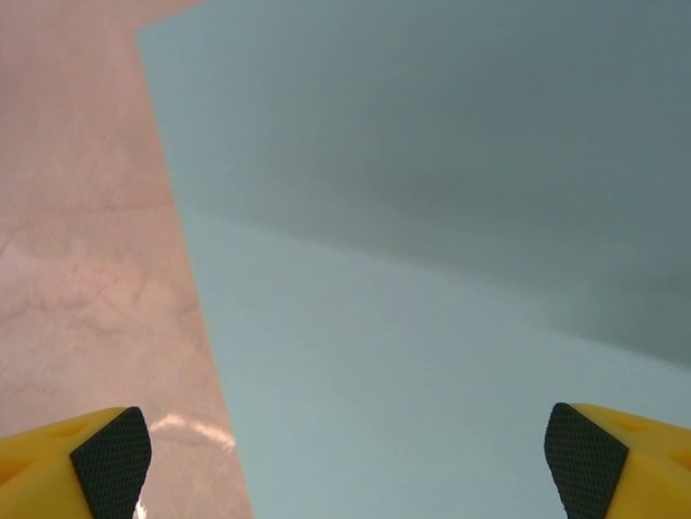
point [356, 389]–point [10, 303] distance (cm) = 18
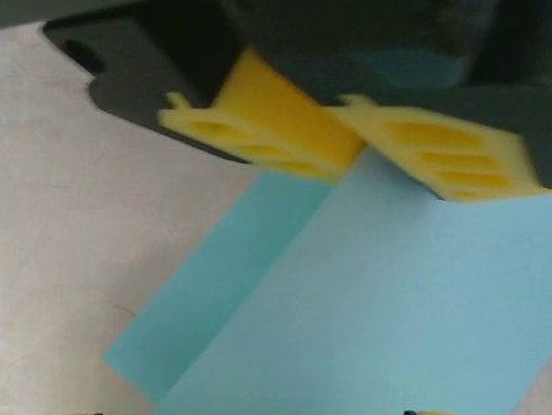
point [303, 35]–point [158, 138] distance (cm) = 9
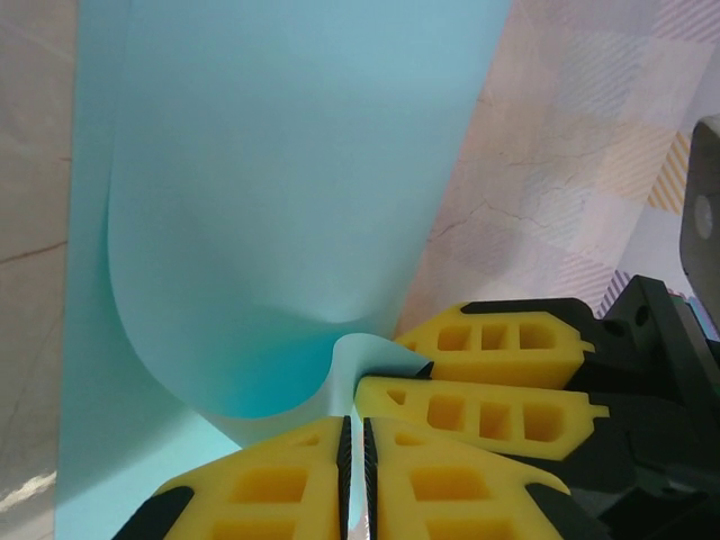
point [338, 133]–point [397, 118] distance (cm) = 2
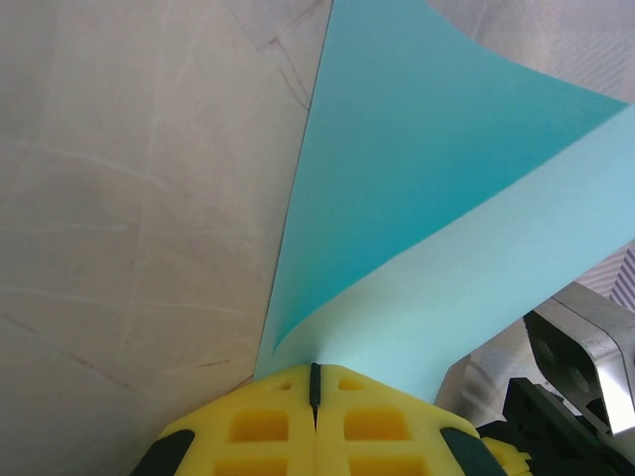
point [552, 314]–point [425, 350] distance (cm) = 5
